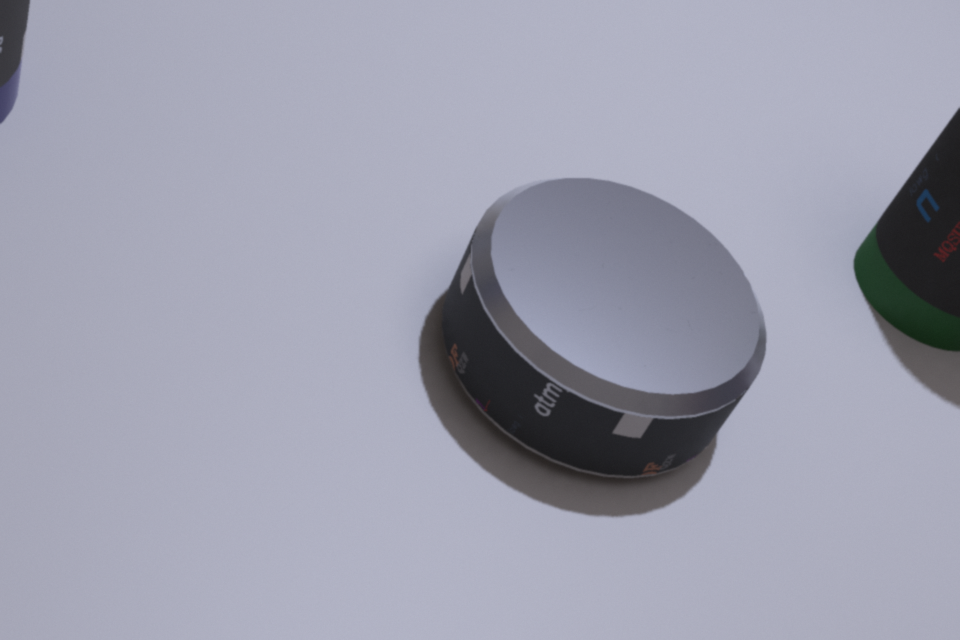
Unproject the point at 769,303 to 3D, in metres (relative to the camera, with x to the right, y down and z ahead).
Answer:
(0.090, -0.005, 0.465)

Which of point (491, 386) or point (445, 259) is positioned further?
point (445, 259)

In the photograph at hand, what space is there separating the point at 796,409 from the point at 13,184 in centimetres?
23.0

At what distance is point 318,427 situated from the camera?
377mm

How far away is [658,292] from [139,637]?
0.531 feet

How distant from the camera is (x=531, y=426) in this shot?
38.3cm

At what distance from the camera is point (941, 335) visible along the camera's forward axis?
0.47m

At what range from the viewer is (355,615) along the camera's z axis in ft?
1.13

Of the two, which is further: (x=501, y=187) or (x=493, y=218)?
(x=501, y=187)

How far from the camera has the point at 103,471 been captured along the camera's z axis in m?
0.35

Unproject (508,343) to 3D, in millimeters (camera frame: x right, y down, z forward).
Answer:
(7, 6, 375)

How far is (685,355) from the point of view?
0.39 meters

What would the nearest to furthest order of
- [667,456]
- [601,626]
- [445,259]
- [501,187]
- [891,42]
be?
[601,626], [667,456], [445,259], [501,187], [891,42]

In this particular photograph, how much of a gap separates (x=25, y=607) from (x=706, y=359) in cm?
17.8

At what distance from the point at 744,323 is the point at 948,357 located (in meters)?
0.11

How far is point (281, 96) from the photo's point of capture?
456 millimetres

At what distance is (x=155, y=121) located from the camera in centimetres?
43.1
